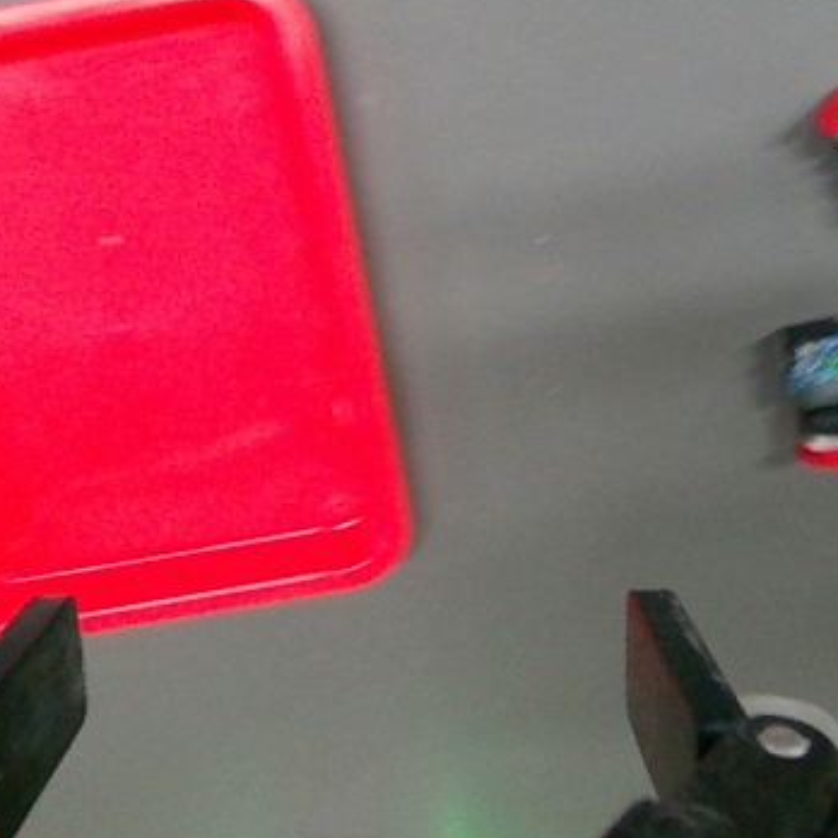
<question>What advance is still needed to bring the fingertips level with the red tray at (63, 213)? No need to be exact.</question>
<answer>32 centimeters from the fingertips.</answer>
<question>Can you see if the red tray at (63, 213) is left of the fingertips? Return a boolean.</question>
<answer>True</answer>
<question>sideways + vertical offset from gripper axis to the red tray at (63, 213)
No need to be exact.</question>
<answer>It's 17 centimeters left and 8 centimeters up.</answer>
